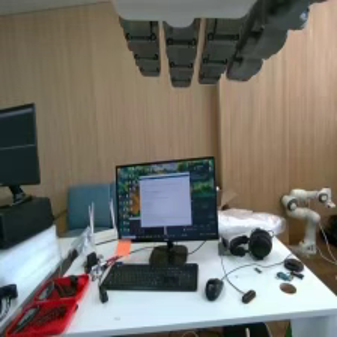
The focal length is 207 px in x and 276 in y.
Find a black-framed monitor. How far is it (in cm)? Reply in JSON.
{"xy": [167, 199], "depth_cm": 110.5}
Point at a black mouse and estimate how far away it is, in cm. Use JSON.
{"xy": [214, 289], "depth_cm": 82.4}
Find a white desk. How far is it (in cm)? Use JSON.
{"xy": [151, 309], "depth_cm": 81.0}
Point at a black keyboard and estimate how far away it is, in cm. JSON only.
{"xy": [151, 277], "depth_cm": 96.2}
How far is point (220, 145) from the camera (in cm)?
264.2
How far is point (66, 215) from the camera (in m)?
2.685
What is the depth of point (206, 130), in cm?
284.5
